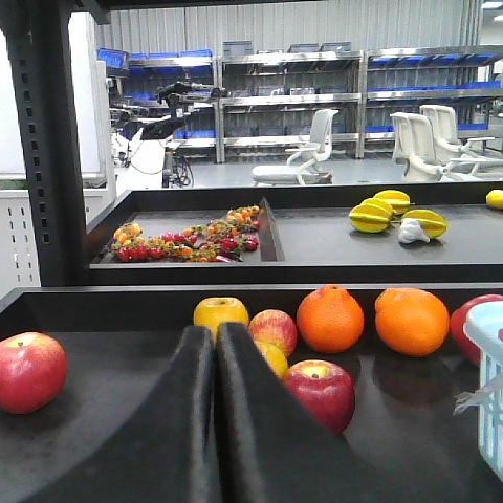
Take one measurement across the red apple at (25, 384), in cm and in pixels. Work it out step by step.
True span ~ 9.3 cm
Endpoints: (25, 332), (25, 413)
Span in pixels = 413 - 332 = 81 px
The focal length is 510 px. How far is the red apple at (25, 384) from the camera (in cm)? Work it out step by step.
Distance from the camera = focal length * true span / span in pixels = 510 * 9.3 / 81 = 58.6 cm
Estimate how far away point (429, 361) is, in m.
0.709
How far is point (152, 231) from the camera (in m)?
1.415
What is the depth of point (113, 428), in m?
0.586
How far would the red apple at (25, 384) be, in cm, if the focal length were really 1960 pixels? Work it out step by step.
Distance from the camera = focal length * true span / span in pixels = 1960 * 9.3 / 81 = 225.0 cm
